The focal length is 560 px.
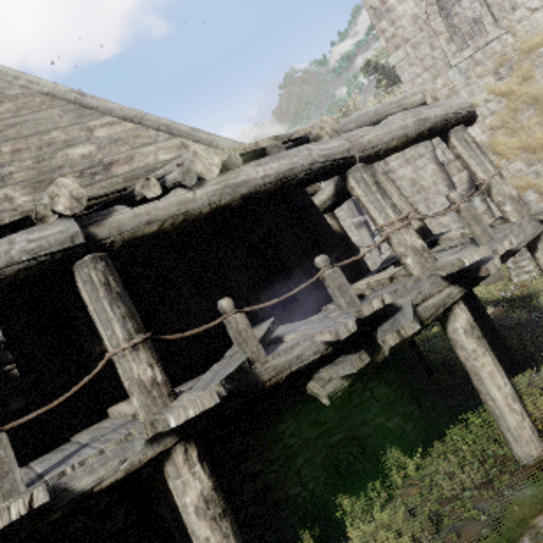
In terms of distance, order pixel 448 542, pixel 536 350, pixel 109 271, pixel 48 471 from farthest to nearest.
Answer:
pixel 536 350, pixel 448 542, pixel 109 271, pixel 48 471

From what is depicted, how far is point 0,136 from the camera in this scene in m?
8.34

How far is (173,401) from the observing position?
579 cm

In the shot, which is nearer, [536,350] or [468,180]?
[536,350]

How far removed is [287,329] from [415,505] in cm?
300

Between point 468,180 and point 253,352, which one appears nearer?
point 253,352

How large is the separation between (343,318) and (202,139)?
15.3 ft

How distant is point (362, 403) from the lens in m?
9.43

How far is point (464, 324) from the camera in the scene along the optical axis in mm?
7827

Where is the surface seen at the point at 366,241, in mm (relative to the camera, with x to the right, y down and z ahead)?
(5008, -1703, 29916)

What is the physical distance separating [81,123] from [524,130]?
14471 mm

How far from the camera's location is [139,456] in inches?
212

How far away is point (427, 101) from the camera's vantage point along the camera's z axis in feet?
30.9

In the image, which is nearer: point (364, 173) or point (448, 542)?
point (448, 542)

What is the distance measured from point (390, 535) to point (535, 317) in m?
8.48

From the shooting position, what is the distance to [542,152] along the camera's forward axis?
17.7 m

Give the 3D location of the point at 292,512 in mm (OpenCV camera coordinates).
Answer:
(293, 3416, 8469)

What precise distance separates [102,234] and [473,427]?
6.33m

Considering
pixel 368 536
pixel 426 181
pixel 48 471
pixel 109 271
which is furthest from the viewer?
pixel 426 181

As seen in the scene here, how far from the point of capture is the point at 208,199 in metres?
6.87

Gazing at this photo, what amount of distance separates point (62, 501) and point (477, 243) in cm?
701

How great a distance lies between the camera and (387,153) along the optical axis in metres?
8.52

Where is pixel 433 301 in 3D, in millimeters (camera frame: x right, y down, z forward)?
(2152, 364, 7632)
